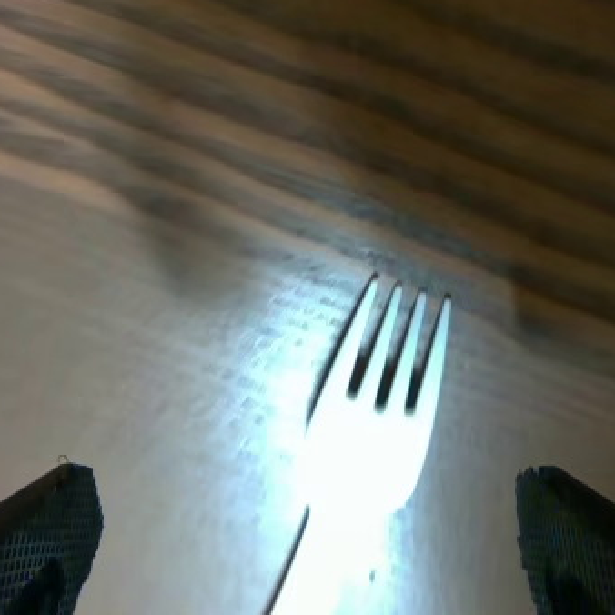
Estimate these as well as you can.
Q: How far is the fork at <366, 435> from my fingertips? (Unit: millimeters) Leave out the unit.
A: 42
